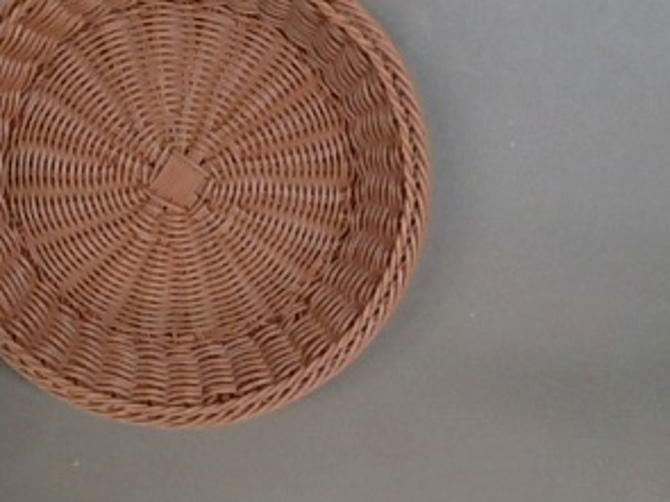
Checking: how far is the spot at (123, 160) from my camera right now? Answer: 52.8 cm
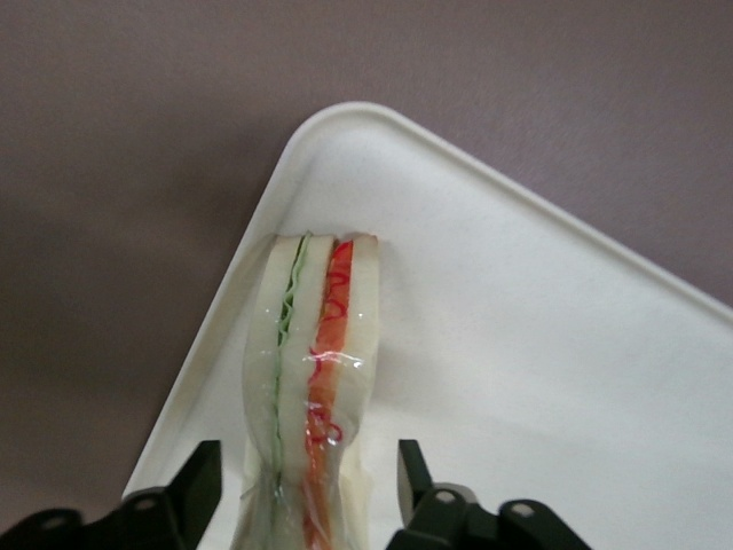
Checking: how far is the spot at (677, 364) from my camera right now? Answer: 21.6 cm
